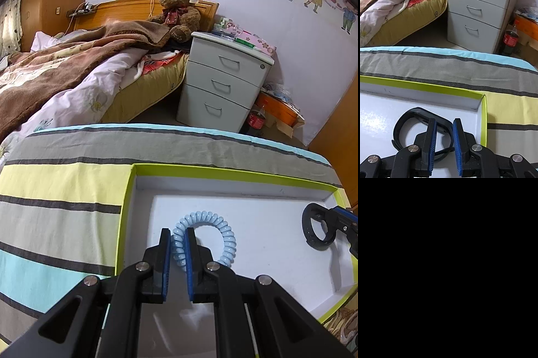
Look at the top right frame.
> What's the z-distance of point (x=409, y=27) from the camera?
26.2 in
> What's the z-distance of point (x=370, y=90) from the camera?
6.2 in
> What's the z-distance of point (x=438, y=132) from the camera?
5.5 in
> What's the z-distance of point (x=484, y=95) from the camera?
5.2 in
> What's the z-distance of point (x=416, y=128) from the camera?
5.5 in
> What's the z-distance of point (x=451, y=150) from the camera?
4.8 in
